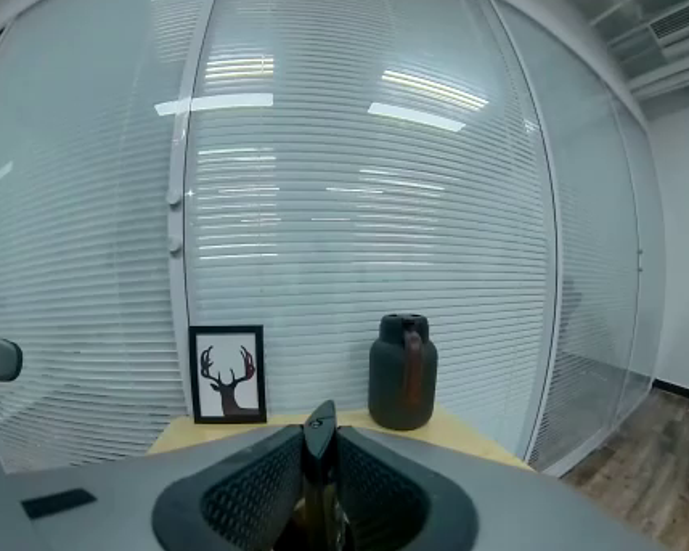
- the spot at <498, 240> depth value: 643 mm.
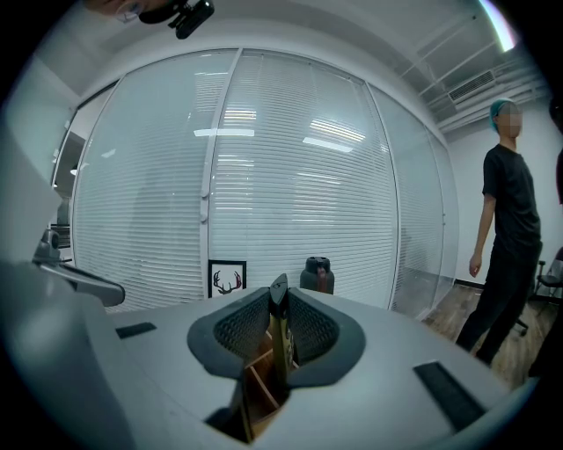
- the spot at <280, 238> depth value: 571 mm.
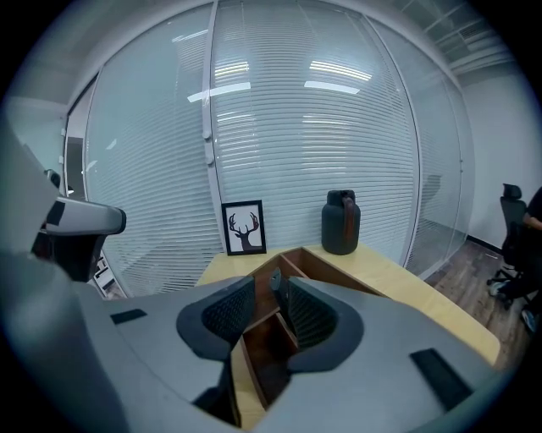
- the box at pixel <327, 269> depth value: 198 mm.
